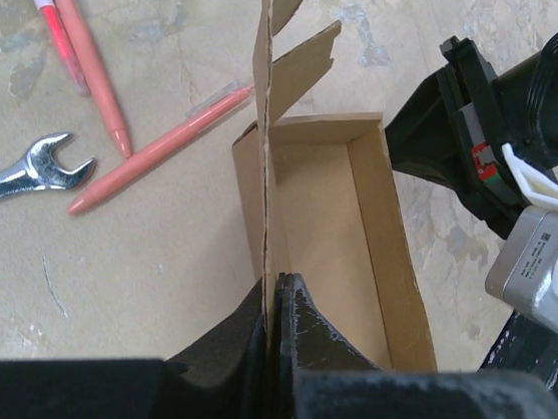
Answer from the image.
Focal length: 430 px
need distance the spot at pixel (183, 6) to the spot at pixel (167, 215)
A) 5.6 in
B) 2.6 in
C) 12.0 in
A
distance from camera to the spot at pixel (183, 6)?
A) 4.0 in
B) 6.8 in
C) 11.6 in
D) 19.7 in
C
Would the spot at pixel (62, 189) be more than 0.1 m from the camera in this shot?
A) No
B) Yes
B
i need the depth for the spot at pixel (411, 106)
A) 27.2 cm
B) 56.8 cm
A
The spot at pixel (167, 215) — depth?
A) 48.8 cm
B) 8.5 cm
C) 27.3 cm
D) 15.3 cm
C
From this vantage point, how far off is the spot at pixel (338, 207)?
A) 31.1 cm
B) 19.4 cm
A
